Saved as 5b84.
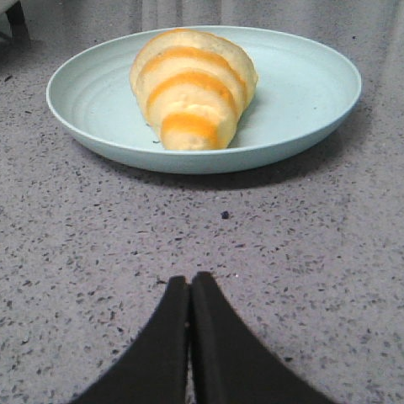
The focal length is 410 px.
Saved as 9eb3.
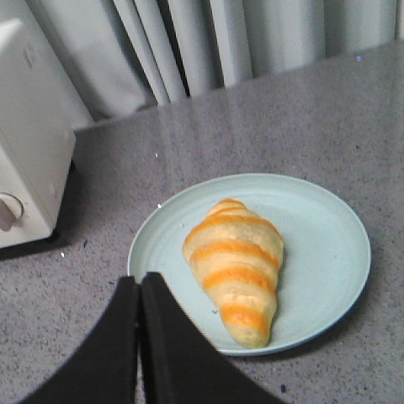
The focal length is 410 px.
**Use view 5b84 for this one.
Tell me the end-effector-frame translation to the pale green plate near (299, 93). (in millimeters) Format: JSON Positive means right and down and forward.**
{"right_mm": 78, "down_mm": -34, "forward_mm": 204}

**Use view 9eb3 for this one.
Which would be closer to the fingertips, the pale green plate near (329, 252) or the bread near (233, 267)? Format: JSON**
{"estimate": "bread"}

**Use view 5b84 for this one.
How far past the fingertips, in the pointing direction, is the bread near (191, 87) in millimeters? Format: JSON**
{"estimate_mm": 138}

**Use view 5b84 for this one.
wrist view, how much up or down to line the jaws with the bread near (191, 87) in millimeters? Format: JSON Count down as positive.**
{"down_mm": -45}

